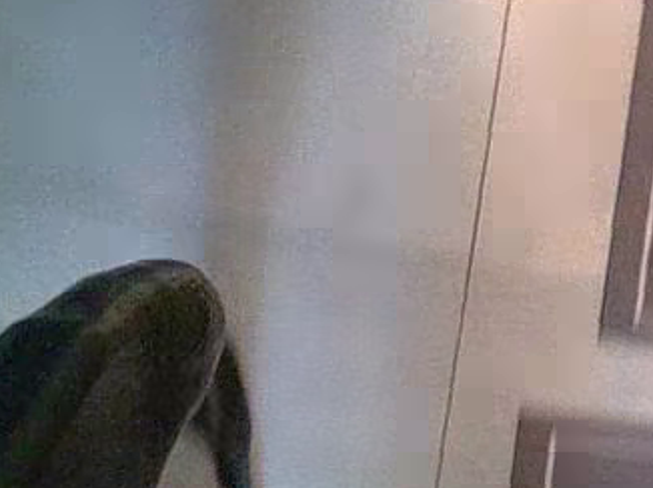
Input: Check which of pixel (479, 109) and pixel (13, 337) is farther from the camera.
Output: Pixel (479, 109).
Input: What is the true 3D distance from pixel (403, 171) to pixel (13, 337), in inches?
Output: ~21.8 in.
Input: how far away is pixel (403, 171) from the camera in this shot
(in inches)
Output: ~24.4 in.
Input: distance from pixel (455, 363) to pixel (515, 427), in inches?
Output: ~2.7 in.
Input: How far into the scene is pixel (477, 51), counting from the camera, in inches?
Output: ~24.5 in.
